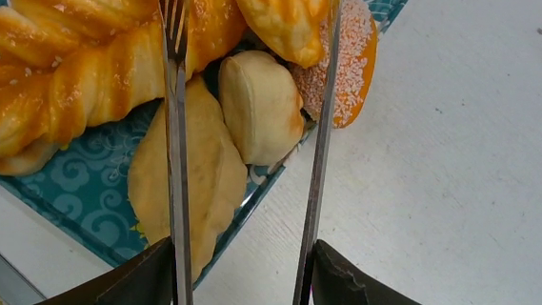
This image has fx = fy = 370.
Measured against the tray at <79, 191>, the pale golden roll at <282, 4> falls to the right in the image.
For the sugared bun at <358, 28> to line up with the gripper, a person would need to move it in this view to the left.
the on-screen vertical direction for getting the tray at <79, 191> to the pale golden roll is up
